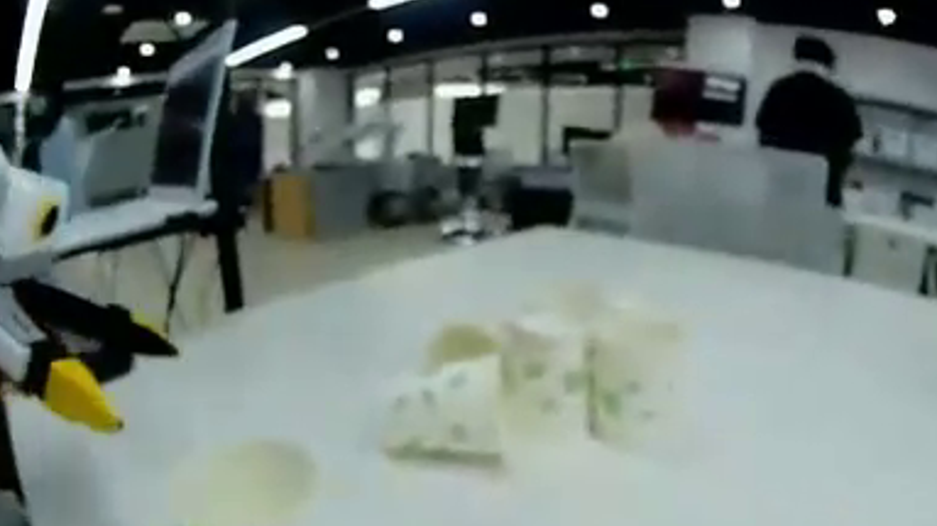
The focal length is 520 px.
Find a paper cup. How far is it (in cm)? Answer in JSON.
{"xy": [441, 414], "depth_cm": 33.1}
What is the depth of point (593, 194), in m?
2.548
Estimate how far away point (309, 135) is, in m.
5.458
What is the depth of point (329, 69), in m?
5.258
